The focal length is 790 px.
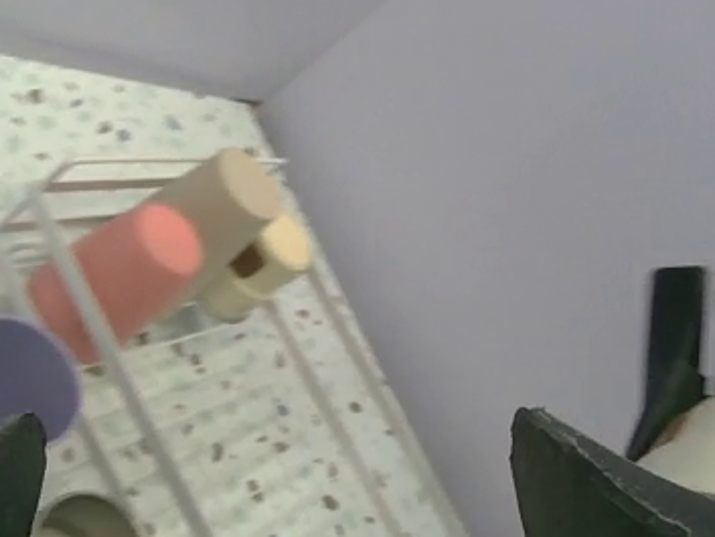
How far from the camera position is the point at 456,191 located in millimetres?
933

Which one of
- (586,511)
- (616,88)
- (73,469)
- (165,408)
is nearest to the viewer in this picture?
(586,511)

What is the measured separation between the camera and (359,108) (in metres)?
0.99

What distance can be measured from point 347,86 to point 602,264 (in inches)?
15.09

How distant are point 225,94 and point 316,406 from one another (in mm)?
426

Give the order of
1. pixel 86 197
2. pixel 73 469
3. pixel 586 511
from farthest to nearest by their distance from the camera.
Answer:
pixel 86 197
pixel 73 469
pixel 586 511

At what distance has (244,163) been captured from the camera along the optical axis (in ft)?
1.84

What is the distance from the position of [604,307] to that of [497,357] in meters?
0.14

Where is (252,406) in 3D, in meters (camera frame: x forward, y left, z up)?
(0.710, 0.096, -0.125)

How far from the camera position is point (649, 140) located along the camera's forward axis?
0.82 meters

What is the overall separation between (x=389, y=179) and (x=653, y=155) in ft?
0.99

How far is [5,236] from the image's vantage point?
583mm

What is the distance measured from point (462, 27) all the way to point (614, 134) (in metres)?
0.22

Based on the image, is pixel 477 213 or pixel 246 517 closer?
pixel 246 517

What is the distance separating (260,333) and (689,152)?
0.47 meters

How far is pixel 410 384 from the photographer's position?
0.97 metres

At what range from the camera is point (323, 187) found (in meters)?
1.02

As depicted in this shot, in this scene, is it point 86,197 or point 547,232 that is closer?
point 86,197

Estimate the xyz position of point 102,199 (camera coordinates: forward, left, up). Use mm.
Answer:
(690, 226, 61)

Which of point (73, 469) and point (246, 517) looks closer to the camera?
point (73, 469)

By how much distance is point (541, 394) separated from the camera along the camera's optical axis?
0.89 metres

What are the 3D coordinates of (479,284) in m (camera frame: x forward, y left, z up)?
(0.921, -0.140, -0.019)

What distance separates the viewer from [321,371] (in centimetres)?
82.5
